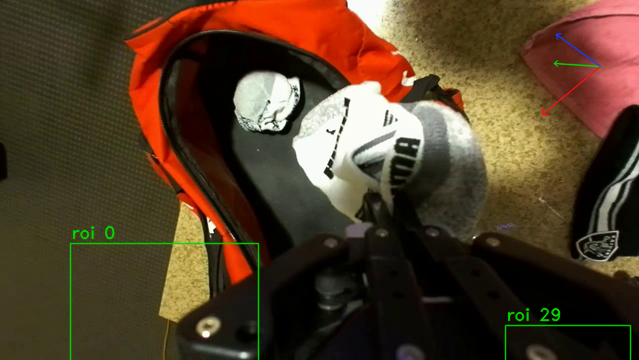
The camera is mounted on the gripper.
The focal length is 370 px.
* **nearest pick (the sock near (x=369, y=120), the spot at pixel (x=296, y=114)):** the sock near (x=369, y=120)
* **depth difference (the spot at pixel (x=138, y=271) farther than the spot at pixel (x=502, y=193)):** 1324 mm
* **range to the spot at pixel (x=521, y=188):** 532 mm
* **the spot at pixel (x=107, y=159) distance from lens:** 1696 mm
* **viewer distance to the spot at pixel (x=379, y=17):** 495 mm
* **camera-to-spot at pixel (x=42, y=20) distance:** 1546 mm
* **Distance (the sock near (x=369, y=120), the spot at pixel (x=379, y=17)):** 376 mm
